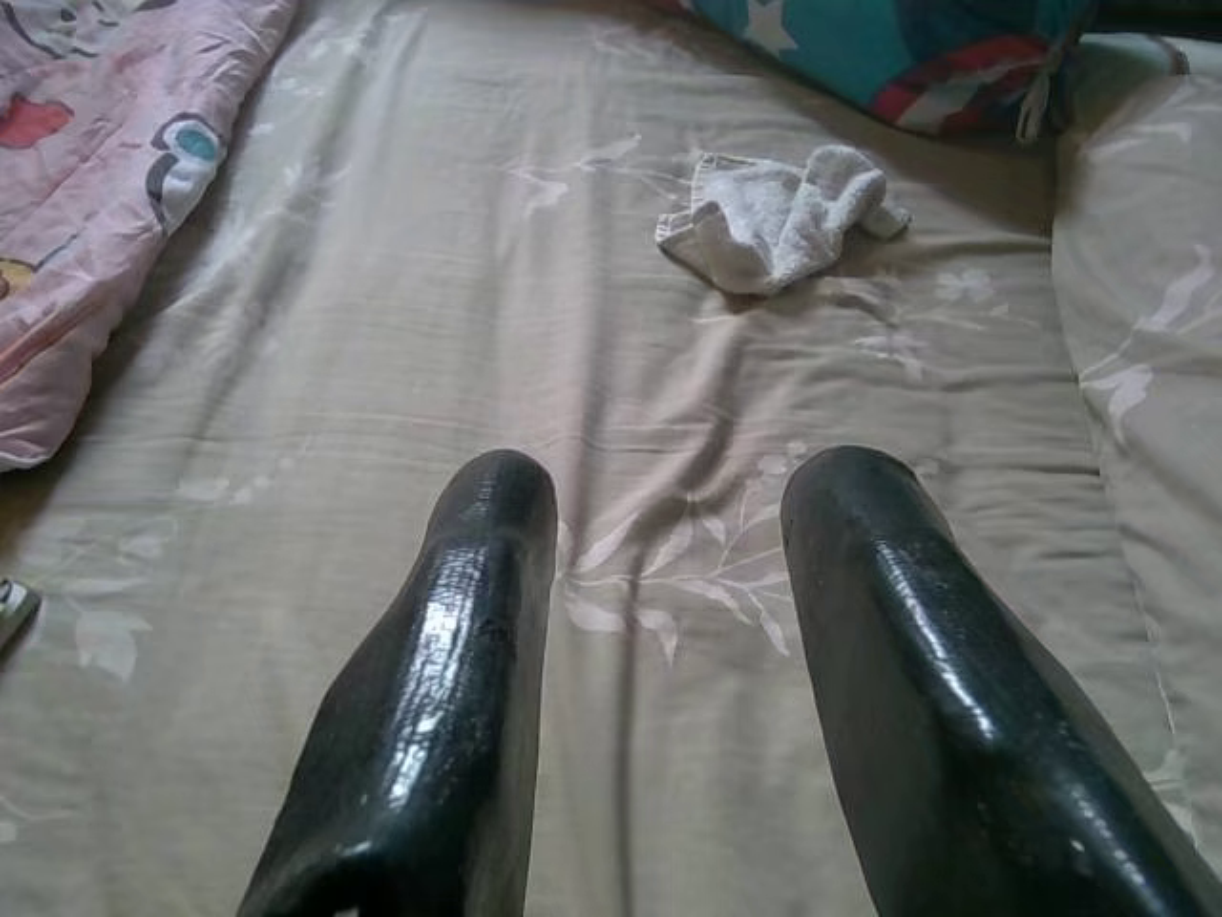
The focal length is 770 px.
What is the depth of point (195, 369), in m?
0.488
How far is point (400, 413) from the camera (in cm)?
47.9
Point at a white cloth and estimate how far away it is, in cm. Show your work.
Location: (766, 224)
Edges: (657, 231), (906, 212)
Size in the image = √((906 − 657)² + (231 − 212)²) = 250 px
True size ≈ 20.4 cm
Distance = focal length × true size ÷ size in the image = 770 × 20.4 ÷ 250 = 62.8 cm
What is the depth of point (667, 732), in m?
0.358
